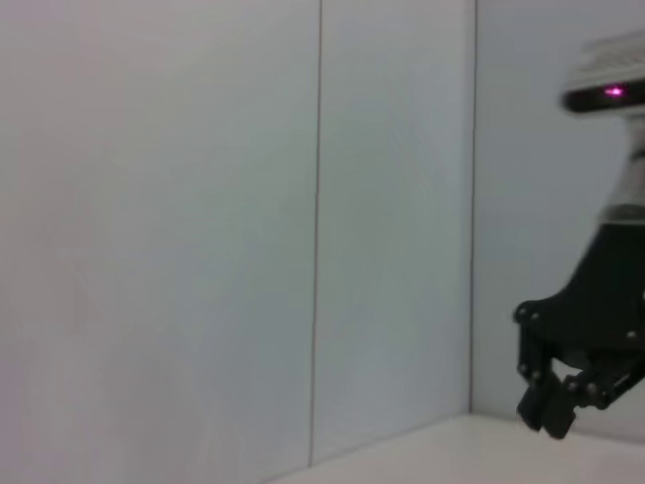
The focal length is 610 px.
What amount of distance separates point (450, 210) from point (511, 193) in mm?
94

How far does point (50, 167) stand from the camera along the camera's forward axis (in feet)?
1.52

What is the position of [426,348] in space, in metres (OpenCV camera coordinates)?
(0.156, 0.145, 0.862)

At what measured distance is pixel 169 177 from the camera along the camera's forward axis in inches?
21.21

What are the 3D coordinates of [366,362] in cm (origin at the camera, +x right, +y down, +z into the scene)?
(6.3, 14.5, 75.9)

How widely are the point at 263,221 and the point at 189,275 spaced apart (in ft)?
0.34

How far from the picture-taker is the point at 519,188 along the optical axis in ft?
2.96

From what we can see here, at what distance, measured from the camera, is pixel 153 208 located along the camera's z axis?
52.8 cm

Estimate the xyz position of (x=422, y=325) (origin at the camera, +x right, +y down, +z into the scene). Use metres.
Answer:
(0.149, 0.112, 0.854)

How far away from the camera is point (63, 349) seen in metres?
0.47

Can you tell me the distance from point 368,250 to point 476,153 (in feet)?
0.97

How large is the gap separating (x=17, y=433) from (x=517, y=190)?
71.7 centimetres

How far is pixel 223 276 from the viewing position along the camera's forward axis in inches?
23.11

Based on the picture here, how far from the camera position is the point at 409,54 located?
804 millimetres

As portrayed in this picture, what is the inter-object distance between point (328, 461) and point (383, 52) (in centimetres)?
49.2

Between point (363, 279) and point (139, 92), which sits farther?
point (363, 279)

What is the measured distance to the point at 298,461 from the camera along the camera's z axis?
67.2cm

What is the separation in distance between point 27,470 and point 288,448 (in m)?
0.28

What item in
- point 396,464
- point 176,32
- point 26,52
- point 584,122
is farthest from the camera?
point 584,122

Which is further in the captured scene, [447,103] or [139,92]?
[447,103]

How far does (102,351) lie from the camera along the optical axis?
49.7cm

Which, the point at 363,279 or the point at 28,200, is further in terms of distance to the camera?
the point at 363,279

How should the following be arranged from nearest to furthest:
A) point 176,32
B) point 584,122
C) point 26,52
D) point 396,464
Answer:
point 26,52 → point 176,32 → point 396,464 → point 584,122
